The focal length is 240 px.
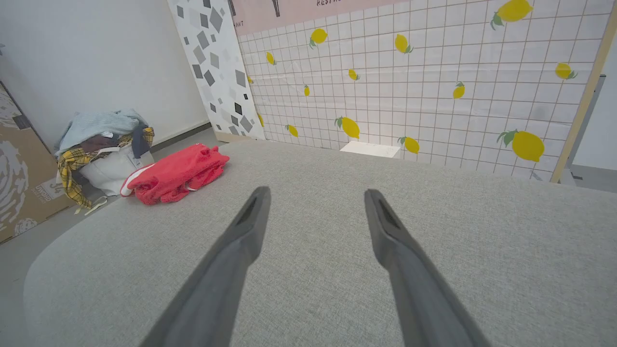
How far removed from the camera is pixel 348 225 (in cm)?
28.4

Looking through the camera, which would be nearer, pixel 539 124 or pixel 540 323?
pixel 540 323

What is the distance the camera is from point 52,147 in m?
1.391

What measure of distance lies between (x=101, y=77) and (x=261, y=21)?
4.064 ft

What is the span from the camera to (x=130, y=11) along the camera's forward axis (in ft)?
4.942

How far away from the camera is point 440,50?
0.689 meters

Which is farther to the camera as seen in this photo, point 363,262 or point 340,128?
point 340,128

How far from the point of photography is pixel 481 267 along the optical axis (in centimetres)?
21.0

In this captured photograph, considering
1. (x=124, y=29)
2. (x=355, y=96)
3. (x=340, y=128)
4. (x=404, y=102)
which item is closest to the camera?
(x=404, y=102)

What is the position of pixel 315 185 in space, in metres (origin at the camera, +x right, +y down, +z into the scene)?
(0.012, 0.020, 0.372)

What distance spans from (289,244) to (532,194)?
303 mm

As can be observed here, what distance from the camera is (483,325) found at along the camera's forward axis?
0.564ft

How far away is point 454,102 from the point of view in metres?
0.732

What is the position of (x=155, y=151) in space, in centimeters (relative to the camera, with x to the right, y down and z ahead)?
(-116.5, -16.4, 180.5)

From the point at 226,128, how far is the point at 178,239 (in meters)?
1.383

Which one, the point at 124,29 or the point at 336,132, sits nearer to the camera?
the point at 336,132

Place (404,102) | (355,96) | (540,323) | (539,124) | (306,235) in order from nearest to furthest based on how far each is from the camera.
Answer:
1. (540,323)
2. (306,235)
3. (539,124)
4. (404,102)
5. (355,96)

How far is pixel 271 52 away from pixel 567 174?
44.71 inches

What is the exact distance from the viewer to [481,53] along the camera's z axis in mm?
634

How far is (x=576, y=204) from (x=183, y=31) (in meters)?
1.710

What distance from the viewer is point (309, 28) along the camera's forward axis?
89.4 cm

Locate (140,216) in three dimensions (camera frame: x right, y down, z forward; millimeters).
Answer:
(-279, 73, 391)

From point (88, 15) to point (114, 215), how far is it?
67.41 inches
